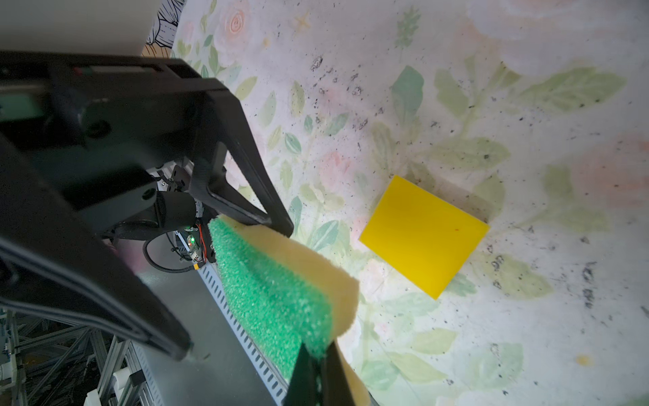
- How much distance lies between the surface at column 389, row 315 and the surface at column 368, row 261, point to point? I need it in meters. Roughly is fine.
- That's roughly 0.06 m.
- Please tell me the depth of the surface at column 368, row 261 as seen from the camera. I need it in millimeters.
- 253 mm, roughly.
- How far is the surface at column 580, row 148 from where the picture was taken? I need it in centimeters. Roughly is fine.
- The camera is 16 cm from the surface at column 580, row 148.
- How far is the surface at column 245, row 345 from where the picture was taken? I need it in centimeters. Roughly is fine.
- It's roughly 36 cm from the lens.
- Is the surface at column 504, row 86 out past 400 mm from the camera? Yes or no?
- no
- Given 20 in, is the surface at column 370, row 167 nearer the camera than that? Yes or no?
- yes
